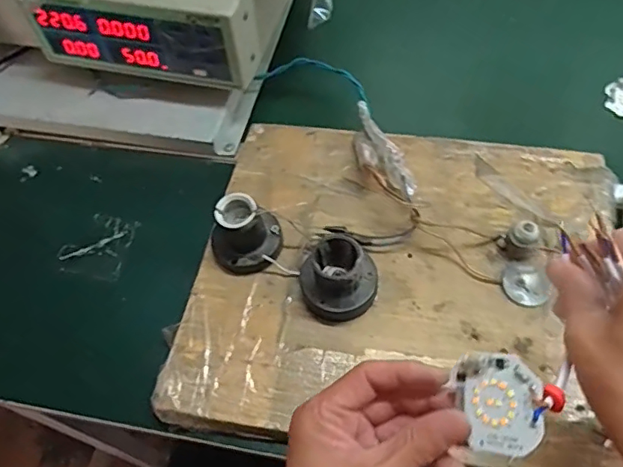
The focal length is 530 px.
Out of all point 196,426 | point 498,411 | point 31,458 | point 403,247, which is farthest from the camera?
point 31,458

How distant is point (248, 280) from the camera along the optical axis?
1.412 feet

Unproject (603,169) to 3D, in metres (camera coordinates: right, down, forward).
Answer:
(0.252, -0.055, 0.454)

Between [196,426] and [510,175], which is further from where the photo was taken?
[510,175]

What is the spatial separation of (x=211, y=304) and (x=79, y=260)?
0.448 feet

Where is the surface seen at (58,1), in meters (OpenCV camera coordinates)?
(-0.221, -0.203, 0.473)

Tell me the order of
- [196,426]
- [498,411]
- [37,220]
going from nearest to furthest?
[498,411] → [196,426] → [37,220]

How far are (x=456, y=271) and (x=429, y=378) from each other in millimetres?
148

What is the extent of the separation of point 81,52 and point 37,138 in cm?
10.0

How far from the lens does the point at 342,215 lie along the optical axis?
458 millimetres

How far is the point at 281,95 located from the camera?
0.628 meters

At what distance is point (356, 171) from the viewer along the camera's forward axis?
47.6 centimetres

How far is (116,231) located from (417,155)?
0.914ft

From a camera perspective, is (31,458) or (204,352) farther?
(31,458)

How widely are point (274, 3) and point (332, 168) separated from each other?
189 millimetres

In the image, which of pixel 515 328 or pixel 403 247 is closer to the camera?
pixel 515 328

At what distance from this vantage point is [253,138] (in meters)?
0.508

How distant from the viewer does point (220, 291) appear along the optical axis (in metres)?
0.428

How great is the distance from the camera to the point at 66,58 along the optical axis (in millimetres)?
533

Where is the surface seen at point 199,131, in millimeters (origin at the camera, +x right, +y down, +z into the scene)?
(-105, -96, 504)

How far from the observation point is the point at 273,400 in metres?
0.381

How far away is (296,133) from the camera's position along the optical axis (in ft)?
1.658

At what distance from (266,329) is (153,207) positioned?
16.9cm
